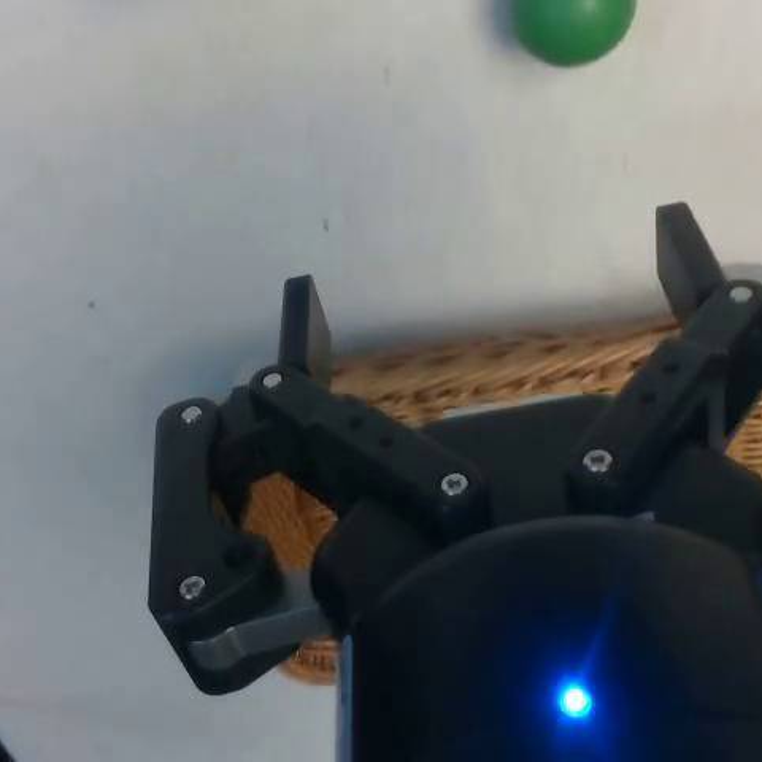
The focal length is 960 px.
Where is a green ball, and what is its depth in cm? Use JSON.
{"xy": [569, 32], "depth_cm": 31.5}
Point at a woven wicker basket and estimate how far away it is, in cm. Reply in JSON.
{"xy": [421, 384], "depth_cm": 38.7}
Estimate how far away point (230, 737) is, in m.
0.657
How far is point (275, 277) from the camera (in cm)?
42.6
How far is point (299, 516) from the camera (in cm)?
49.6
